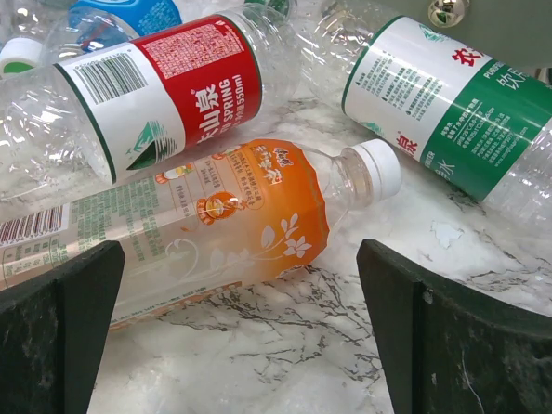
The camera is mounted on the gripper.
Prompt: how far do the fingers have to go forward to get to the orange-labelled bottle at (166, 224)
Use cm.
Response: 1.1 cm from the fingertips.

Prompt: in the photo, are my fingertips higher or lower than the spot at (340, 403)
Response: The fingertips are higher in the photo.

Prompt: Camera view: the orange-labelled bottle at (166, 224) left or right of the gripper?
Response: The answer is left.

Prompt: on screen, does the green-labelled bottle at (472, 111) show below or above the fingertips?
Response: In the photo, the green-labelled bottle at (472, 111) is above the fingertips.

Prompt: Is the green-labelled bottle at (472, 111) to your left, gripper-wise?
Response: no

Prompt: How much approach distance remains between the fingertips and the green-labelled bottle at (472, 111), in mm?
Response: 65 mm along the approach axis.

